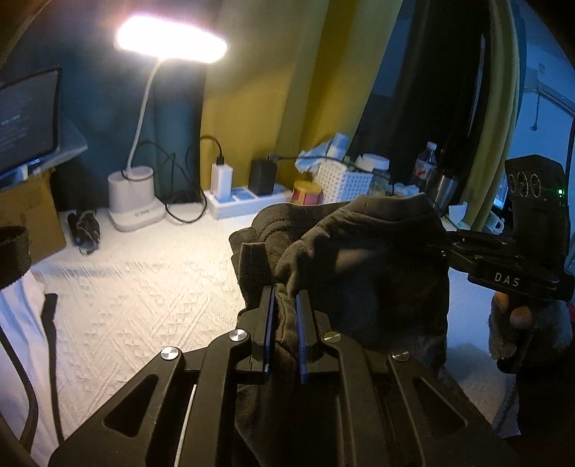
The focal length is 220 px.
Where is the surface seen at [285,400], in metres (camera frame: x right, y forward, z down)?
(0.000, 0.083, 0.076)

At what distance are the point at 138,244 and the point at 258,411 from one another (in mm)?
294

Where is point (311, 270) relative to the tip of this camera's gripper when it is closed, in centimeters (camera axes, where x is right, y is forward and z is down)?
(1.5, 0.1, -1.5)

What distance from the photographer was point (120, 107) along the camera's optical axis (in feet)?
0.76

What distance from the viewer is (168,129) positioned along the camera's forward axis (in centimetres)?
31.1

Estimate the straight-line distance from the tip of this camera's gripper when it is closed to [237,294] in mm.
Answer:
144

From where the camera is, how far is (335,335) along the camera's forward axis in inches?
3.10

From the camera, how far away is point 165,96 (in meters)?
0.27

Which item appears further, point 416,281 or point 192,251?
point 192,251

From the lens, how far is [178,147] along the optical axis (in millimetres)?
346

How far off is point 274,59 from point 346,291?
36.9 centimetres

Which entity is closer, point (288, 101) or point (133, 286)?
point (133, 286)

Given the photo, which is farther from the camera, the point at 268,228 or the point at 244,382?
the point at 268,228

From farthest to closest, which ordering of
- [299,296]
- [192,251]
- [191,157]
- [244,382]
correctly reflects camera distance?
[191,157]
[192,251]
[299,296]
[244,382]

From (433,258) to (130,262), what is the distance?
34.6cm

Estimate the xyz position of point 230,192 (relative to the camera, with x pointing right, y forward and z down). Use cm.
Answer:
(-10.4, 39.9, -8.5)

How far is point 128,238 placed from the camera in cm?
28.1

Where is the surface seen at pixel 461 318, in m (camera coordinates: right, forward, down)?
(0.301, 0.271, 0.140)

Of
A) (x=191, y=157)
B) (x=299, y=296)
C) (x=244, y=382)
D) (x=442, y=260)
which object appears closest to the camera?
(x=244, y=382)

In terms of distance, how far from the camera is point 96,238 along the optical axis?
235 millimetres

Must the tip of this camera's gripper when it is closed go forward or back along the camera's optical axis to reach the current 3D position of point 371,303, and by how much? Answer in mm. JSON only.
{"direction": "forward", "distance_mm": 27}

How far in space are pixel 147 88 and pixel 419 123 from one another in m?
1.10

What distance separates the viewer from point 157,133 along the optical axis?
0.30 metres

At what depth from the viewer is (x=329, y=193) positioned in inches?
17.02

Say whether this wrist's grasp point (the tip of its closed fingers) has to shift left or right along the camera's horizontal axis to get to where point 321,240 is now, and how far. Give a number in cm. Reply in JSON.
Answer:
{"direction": "right", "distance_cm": 2.4}

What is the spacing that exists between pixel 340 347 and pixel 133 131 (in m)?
0.40

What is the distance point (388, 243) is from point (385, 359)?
114 millimetres
